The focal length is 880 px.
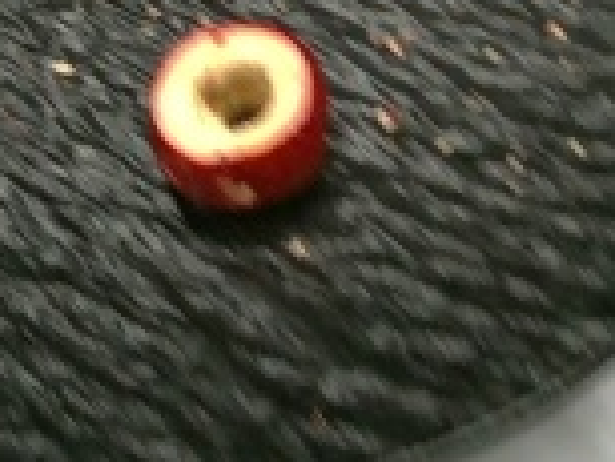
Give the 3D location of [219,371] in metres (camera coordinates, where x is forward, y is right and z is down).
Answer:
(0.134, -0.014, 0.021)

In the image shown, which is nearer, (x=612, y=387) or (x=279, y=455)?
(x=279, y=455)

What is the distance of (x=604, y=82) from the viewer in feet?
0.489

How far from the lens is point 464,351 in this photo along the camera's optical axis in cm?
13.0

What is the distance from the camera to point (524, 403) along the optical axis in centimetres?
12.4

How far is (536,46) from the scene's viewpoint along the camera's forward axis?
0.509ft

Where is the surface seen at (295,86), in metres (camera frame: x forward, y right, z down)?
(0.137, -0.002, -0.023)

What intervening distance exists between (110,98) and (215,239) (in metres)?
0.036

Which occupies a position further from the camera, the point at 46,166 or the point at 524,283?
the point at 46,166

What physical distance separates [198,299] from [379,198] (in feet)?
0.113

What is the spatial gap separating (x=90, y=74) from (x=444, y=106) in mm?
67

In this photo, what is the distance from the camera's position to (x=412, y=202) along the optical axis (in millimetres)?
147

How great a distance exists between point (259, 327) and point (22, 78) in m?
0.070

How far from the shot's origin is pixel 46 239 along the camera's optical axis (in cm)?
14.8

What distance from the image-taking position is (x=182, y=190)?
0.469ft

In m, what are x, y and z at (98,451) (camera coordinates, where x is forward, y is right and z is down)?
(0.127, -0.030, 0.032)

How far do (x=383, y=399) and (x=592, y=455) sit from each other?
0.129ft

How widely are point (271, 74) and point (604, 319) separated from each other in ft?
0.203

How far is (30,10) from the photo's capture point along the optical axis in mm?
169

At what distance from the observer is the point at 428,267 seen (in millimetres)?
140
